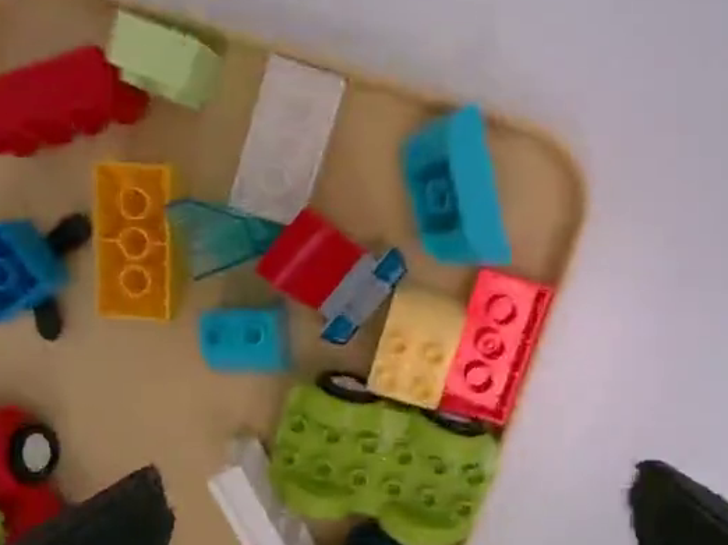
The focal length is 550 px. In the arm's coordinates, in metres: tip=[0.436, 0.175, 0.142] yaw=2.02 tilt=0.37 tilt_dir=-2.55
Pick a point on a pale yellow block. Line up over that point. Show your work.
Pale yellow block: at (417, 349)
Going straight down, the gripper lands at: (417, 345)
Offset right in the picture ≈ 0.000 m
Offset up in the picture ≈ -0.001 m
Picture right, in the arm's axes = (cos(yaw), sin(yaw)) = (cos(2.02), sin(2.02)) = (-0.434, 0.901)
Picture up, in the arm's axes = (-sin(yaw), cos(yaw)) = (-0.901, -0.434)
Move = offset right · picture right + offset up · picture up = 0.000 · (-0.434, 0.901) + (-0.001) · (-0.901, -0.434) = (0.001, 0.000) m
Target = tip + move = (0.436, 0.175) + (0.001, 0.000) = (0.437, 0.175) m
Length of the move = √(0.001² + 0.000²) = 0.001 m
Already lined up (within 0.02 m)? 0.001 < 0.02, so yes
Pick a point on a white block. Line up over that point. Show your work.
White block: at (286, 140)
Going straight down, the gripper lands at: (417, 345)
Offset right in the picture ≈ -0.054 m
Offset up in the picture ≈ 0.087 m
Picture right, in the arm's axes = (cos(yaw), sin(yaw)) = (cos(2.02), sin(2.02)) = (-0.434, 0.901)
Picture up, in the arm's axes = (-sin(yaw), cos(yaw)) = (-0.901, -0.434)
Move = offset right · picture right + offset up · picture up = -0.054 · (-0.434, 0.901) + 0.087 · (-0.901, -0.434) = (-0.055, -0.086) m
Target = tip + move = (0.436, 0.175) + (-0.055, -0.086) = (0.381, 0.089) m
Length of the move = √((-0.055)² + (-0.086)²) = 0.102 m
Already lined up (within 0.02 m)? 0.102 ≥ 0.02, so no
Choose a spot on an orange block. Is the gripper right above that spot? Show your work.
Orange block: at (133, 243)
Going straight down, the gripper lands at: (417, 345)
Offset right in the picture ≈ -0.121 m
Offset up in the picture ≈ 0.045 m
Picture right, in the arm's axes = (cos(yaw), sin(yaw)) = (cos(2.02), sin(2.02)) = (-0.434, 0.901)
Picture up, in the arm's axes = (-sin(yaw), cos(yaw)) = (-0.901, -0.434)
Move = offset right · picture right + offset up · picture up = -0.121 · (-0.434, 0.901) + 0.045 · (-0.901, -0.434) = (0.012, -0.129) m
Target = tip + move = (0.436, 0.175) + (0.012, -0.129) = (0.448, 0.046) m
Length of the move = √(0.012² + (-0.129)²) = 0.130 m
Lined up (within 0.02 m)? 0.130 ≥ 0.02, so no
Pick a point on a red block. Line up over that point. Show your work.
Red block: at (497, 346)
Going straight down, the gripper lands at: (417, 345)
Offset right in the picture ≈ 0.035 m
Offset up in the picture ≈ -0.001 m
Picture right, in the arm's axes = (cos(yaw), sin(yaw)) = (cos(2.02), sin(2.02)) = (-0.434, 0.901)
Picture up, in the arm's axes = (-sin(yaw), cos(yaw)) = (-0.901, -0.434)
Move = offset right · picture right + offset up · picture up = 0.035 · (-0.434, 0.901) + (-0.001) · (-0.901, -0.434) = (-0.014, 0.032) m
Target = tip + move = (0.436, 0.175) + (-0.014, 0.032) = (0.422, 0.207) m
Length of the move = √((-0.014)² + 0.032²) = 0.035 m
Already lined up (within 0.02 m)? 0.035 ≥ 0.02, so no
